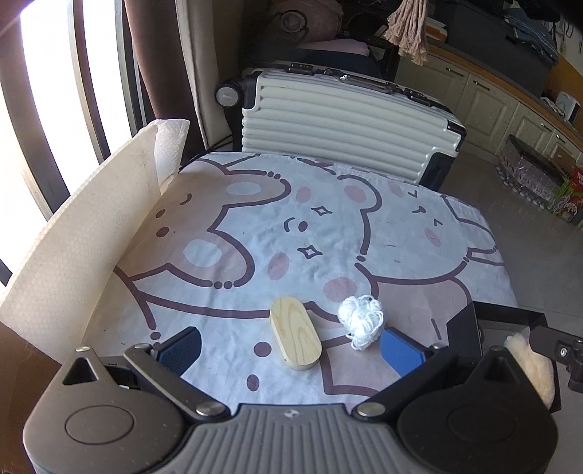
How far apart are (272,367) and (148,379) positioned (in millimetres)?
254

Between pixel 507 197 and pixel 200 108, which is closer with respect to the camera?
pixel 200 108

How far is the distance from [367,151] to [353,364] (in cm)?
43.9

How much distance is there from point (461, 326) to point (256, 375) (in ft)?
0.933

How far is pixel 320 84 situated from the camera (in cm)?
43.9

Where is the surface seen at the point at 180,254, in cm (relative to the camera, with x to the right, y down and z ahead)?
(-17.2, -1.6, 40.0)

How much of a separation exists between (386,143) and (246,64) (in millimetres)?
482

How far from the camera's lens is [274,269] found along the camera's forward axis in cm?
39.3

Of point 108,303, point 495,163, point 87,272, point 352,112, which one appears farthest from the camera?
point 495,163

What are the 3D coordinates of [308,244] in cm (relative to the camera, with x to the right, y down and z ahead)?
(2.8, -3.2, 42.7)

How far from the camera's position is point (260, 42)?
1.883ft

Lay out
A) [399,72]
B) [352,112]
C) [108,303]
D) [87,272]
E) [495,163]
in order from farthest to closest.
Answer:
[495,163]
[399,72]
[352,112]
[108,303]
[87,272]

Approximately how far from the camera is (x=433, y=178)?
1.820ft

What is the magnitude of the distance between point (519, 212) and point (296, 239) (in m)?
1.233

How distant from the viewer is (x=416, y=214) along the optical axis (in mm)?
508

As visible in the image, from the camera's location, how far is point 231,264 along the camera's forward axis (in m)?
0.394

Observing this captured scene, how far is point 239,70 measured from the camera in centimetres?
62.2

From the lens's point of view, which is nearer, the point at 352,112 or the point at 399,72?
the point at 352,112

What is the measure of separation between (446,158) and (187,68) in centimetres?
57.3

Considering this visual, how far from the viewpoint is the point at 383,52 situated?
0.842m

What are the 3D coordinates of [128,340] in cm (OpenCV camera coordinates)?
(-21.9, 10.2, 30.9)

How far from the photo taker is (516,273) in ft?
2.289

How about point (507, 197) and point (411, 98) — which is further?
point (507, 197)
